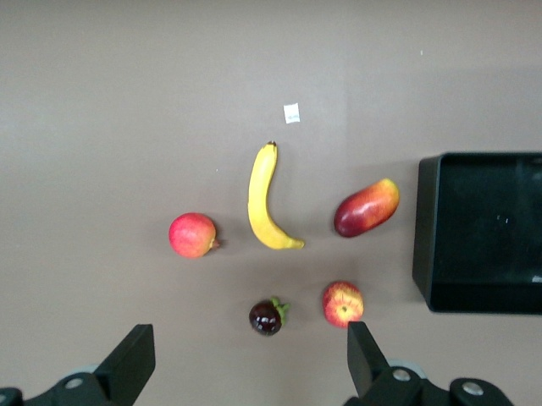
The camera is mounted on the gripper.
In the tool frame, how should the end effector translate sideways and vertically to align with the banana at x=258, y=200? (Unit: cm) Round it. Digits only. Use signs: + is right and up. (-2, 4)
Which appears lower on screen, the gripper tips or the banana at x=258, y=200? the gripper tips
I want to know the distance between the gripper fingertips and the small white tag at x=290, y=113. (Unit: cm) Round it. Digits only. 45
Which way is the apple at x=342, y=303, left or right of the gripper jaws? right
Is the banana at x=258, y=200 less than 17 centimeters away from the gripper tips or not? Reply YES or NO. NO
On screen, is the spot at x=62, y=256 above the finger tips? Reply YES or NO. YES
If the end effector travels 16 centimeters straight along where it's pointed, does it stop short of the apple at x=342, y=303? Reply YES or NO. YES
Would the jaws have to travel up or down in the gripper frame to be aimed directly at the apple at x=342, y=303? down
